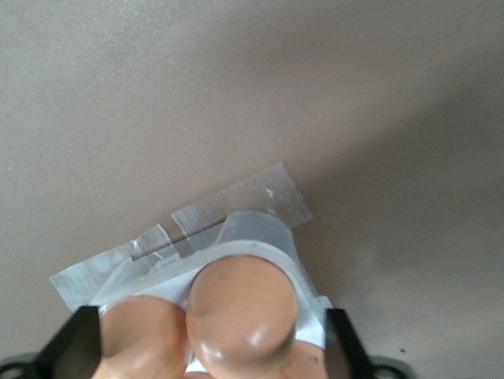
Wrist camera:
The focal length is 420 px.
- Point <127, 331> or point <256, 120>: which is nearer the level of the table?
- point <256, 120>
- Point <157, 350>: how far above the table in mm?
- 52 mm
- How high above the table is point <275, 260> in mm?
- 36 mm
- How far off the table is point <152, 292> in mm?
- 37 mm
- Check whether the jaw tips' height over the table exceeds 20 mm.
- yep
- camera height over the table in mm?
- 172 mm
